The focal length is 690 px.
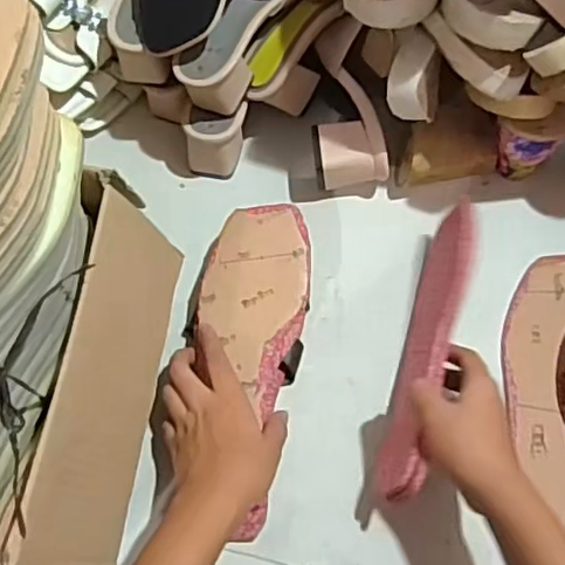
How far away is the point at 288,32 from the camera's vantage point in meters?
0.623

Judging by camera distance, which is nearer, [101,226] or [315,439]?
[101,226]

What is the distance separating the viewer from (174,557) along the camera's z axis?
430 millimetres

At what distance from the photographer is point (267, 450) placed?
507mm

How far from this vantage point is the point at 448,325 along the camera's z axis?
53.9cm

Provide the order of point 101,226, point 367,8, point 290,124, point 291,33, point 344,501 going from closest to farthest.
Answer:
point 101,226, point 367,8, point 344,501, point 291,33, point 290,124

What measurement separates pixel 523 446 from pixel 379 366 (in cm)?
12.3

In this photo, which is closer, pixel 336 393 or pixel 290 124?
pixel 336 393

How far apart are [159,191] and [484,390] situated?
1.102 ft

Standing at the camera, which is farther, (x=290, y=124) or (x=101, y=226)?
(x=290, y=124)

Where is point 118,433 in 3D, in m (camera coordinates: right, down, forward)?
(-0.110, 0.099, 0.469)

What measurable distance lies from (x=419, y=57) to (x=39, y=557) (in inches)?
16.93

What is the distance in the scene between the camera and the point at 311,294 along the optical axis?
2.044 ft

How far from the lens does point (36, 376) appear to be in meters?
0.422

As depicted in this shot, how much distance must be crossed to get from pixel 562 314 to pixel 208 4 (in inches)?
15.56

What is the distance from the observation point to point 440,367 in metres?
0.532

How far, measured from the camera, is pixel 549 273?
2.041 ft

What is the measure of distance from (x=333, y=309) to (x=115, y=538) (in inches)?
10.10

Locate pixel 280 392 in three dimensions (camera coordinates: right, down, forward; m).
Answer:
(-0.003, 0.088, 0.582)

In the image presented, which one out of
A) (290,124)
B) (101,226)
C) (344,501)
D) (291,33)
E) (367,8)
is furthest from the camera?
(290,124)

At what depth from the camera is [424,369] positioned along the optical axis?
0.534m

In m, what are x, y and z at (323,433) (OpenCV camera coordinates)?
(0.032, 0.119, 0.575)

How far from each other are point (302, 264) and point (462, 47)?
21.4 centimetres
